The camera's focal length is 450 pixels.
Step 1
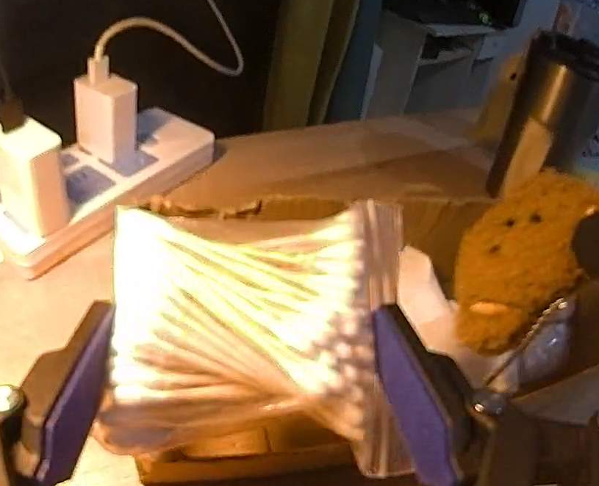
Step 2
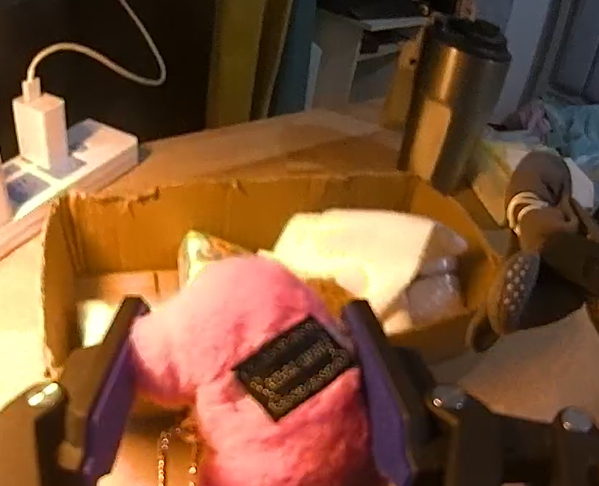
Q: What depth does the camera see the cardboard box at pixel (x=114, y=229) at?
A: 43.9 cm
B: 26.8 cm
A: B
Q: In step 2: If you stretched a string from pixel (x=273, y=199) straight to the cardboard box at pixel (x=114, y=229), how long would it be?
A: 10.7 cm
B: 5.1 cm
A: A
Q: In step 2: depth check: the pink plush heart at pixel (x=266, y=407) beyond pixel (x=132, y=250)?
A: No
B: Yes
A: A
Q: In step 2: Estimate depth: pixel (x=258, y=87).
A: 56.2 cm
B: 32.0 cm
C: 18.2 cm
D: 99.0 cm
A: D
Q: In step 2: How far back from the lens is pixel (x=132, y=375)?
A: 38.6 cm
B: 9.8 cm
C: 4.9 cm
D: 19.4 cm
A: B
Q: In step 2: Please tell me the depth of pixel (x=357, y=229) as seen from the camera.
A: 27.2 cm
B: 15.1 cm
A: A
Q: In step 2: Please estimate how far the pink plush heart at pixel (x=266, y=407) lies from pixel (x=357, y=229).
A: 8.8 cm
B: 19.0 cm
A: B
